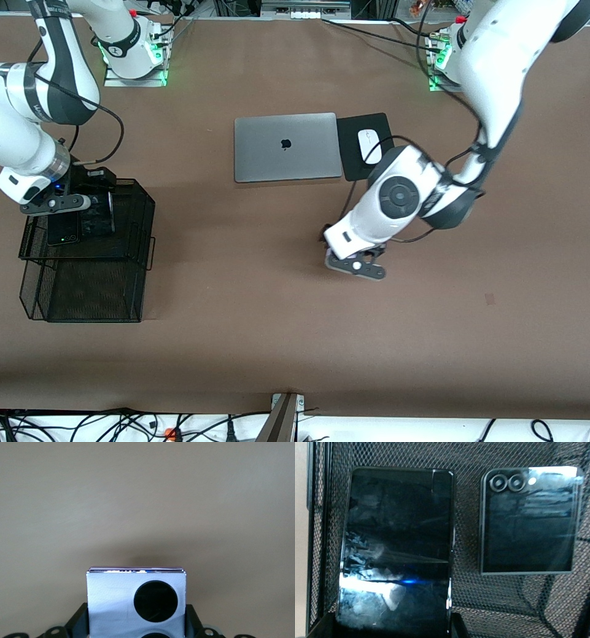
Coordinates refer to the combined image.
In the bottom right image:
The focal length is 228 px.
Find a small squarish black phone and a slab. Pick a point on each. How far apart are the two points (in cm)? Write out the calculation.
Small squarish black phone: at (528, 521), depth ≈ 17.0 cm
Slab: at (394, 573), depth ≈ 13.8 cm
Gap in the image plane ≈ 10.4 cm
Depth gap = 17.0 - 13.8 = 3.2 cm
Total distance = √(gap in the image plane² + depth gap²) = √(10.4² + 3.2²) = 10.9 cm
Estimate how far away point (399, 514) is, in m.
0.141
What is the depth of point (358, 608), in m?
0.137
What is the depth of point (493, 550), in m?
0.176
